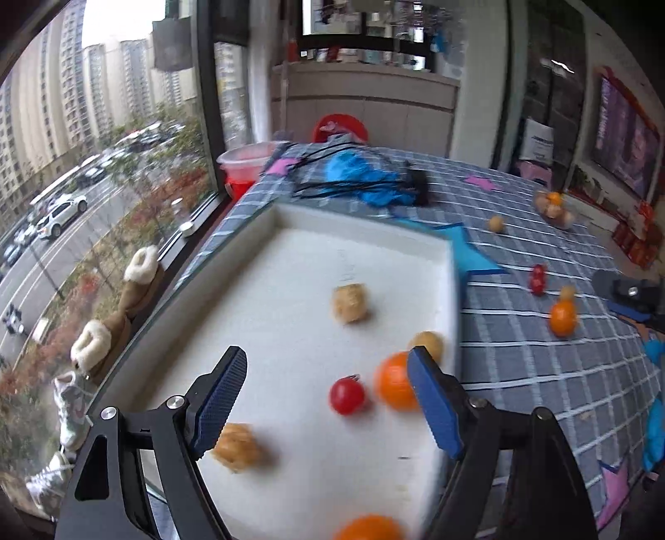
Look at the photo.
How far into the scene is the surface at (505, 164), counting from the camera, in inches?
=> 48.6in
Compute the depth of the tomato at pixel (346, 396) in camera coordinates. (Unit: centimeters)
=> 13.8cm
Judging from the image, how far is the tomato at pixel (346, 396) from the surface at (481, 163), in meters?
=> 1.690m
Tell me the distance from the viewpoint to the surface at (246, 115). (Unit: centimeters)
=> 141.4cm
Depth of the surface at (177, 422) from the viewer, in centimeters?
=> 6.0cm
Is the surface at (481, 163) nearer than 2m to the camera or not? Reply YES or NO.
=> YES
